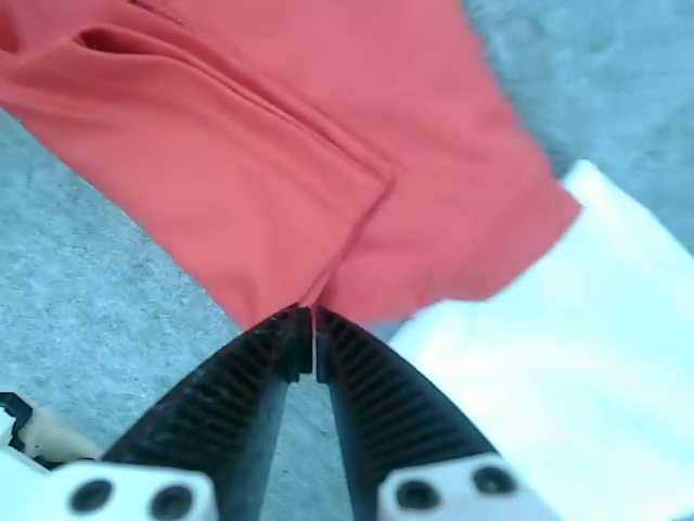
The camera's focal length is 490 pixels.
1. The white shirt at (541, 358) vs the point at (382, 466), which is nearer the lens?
point at (382, 466)
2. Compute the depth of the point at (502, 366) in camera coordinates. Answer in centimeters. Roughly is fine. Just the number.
20
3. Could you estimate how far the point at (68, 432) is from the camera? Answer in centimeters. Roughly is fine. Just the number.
25
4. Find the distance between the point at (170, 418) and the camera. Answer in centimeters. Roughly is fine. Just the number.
9
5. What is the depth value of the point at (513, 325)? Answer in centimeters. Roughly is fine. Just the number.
19
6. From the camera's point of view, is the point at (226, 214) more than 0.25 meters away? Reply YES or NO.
NO
